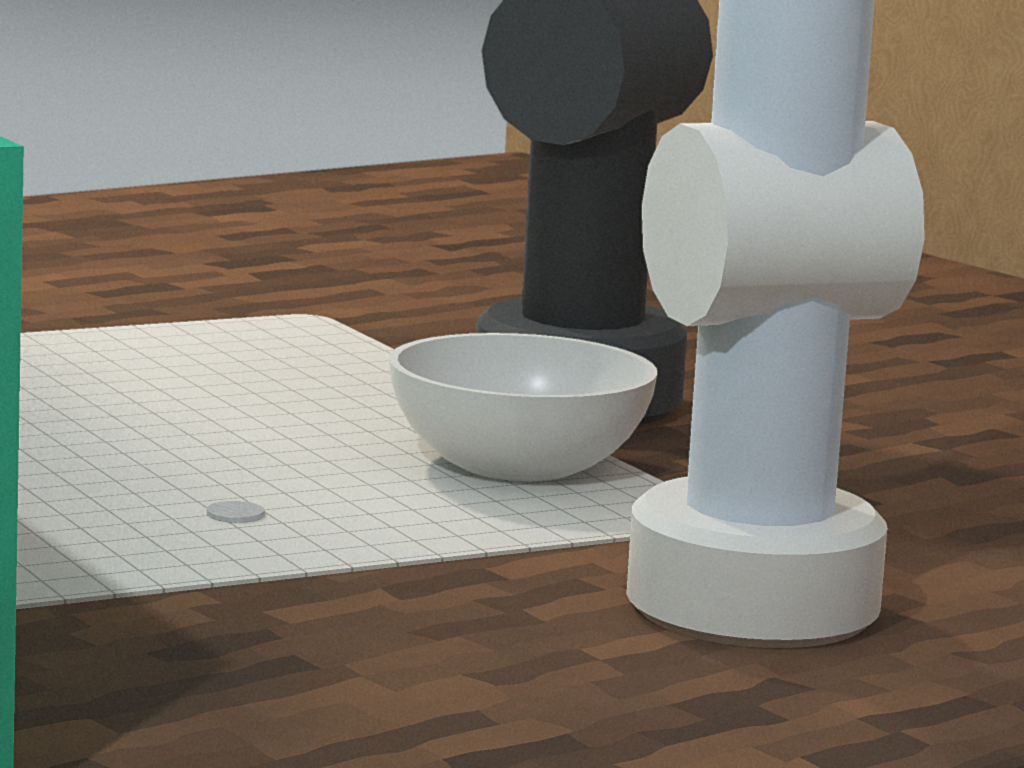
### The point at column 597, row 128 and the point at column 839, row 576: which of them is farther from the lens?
point at column 597, row 128

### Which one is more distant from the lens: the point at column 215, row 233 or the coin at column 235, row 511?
point at column 215, row 233

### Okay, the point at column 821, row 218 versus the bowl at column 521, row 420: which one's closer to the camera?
point at column 821, row 218

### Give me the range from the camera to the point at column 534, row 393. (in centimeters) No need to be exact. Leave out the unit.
120

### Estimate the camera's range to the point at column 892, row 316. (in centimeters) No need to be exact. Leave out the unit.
145

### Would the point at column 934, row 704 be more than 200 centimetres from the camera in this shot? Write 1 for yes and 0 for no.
0

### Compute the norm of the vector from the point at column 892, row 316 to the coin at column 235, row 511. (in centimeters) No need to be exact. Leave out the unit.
46

